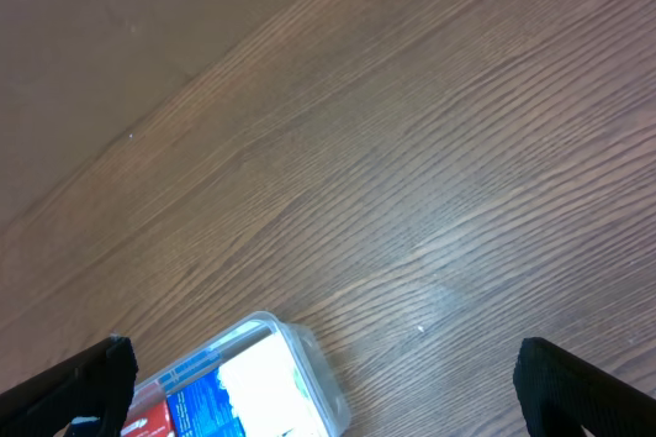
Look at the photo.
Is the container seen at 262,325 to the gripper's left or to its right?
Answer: left
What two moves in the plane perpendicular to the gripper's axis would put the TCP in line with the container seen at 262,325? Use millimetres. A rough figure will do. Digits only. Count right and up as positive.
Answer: -56, -185
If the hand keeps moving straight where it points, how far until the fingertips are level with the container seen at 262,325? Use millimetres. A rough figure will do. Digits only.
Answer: 231
